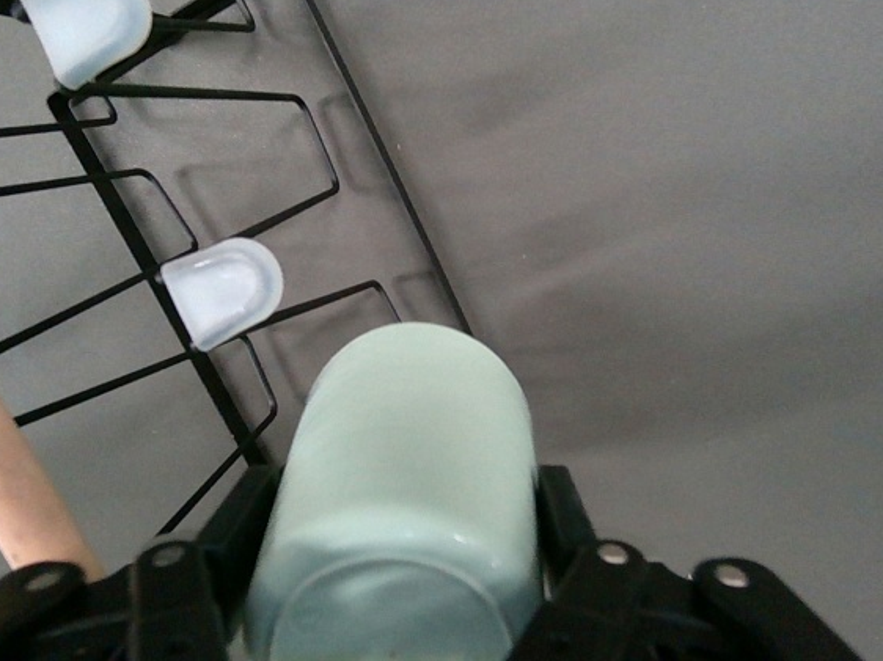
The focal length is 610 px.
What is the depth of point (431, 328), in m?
0.196
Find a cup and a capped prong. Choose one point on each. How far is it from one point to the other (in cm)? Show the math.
Cup: at (407, 504), depth ~ 12.1 cm
Capped prong: at (222, 292), depth ~ 13.1 cm
Gap across the image ~ 5.8 cm
Depth gap = 13.1 - 12.1 = 1.0 cm
Distance = sqrt(gap across the image**2 + depth gap**2) = sqrt(5.8**2 + 1.0**2) = 5.9 cm
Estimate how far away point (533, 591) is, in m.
0.120
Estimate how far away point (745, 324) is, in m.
0.272
